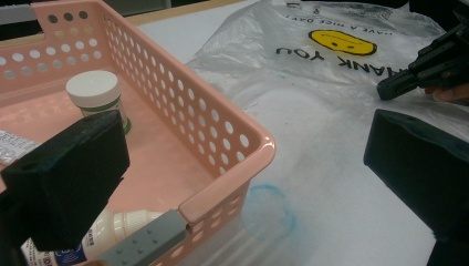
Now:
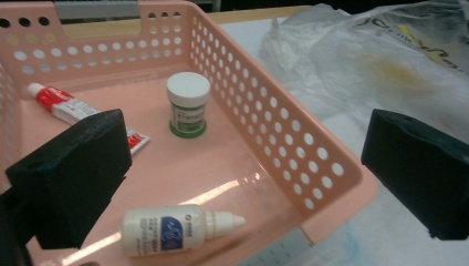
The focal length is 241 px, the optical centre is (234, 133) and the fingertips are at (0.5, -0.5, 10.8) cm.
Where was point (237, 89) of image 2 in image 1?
[152, 80]
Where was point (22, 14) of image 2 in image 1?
out of view
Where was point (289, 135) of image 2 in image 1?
[201, 117]
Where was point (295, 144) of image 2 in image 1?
[208, 124]
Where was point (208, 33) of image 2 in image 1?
[117, 28]
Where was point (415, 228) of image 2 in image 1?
[354, 189]
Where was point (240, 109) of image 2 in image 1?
[161, 101]
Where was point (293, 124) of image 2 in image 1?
[200, 104]
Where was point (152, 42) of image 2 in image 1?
[62, 48]
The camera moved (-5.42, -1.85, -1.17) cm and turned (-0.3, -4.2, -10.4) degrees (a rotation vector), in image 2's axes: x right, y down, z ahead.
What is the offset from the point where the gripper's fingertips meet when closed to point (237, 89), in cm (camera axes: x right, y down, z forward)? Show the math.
Match in image 1: (152, 80)
Lens distortion: small
Corrected for the turn = (152, 80) rotated by (0.3, 4.2, 10.4) degrees = (182, 68)
Disparity in x = 182 - 237 = -55 px
Pixels from centre = 182 - 234 = -52 px
Depth = (focal length · move right - pixels from centre · move ahead) / disparity = (241 · (-5.42) - (-52) · (-1.17)) / (-55) = (-1306.22 - 60.84) / (-55) = -1367.06 / (-55) = 24.9 cm
Right of the camera = (x - centre x) · depth / focal length = (237 - 234) · 24.9 / 241 = 0.3 cm
Down from the camera = (y - centre y) · depth / focal length = (89 - 133) · 24.9 / 241 = -4.5 cm
Offset = (right, down, depth) - fingertips = (0.3, -4.5, 24.9) - (0.5, -0.5, 10.8) = (-0.2, -4.0, 14.1) cm
Would closing now pinch that exact spot? no
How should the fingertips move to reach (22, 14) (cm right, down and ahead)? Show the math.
Match in image 1: out of view, so can't triangulate
Estimated depth ≈ 22.4 cm
Right of the camera ≈ -19.9 cm
Down from the camera ≈ -11.1 cm
Offset = (right, down, depth) - fingertips = (-19.9, -11.1, 22.4) - (0.5, -0.5, 10.8) = (-20.4, -10.6, 11.6) cm
Would closing now pinch that exact spot? no
